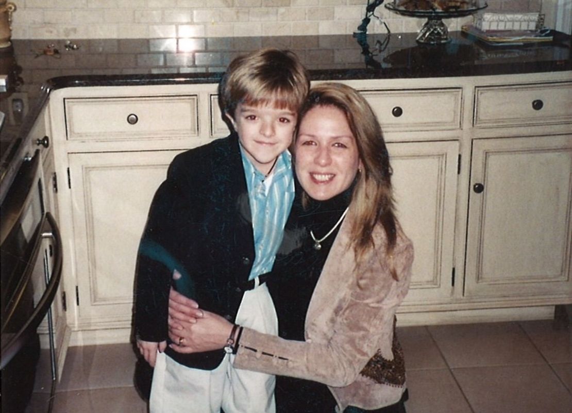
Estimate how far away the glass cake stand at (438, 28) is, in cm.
316.6
